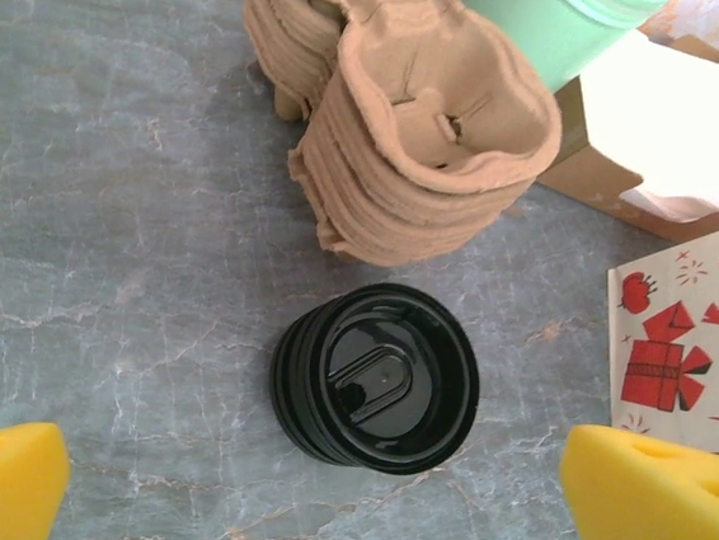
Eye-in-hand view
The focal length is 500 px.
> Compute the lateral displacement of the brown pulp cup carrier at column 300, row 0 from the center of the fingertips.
Left 0.8 cm.
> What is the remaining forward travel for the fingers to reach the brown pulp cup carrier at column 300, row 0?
About 22.5 cm.
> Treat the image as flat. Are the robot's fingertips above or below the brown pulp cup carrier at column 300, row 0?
Below.
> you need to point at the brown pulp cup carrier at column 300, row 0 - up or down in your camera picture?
Up.
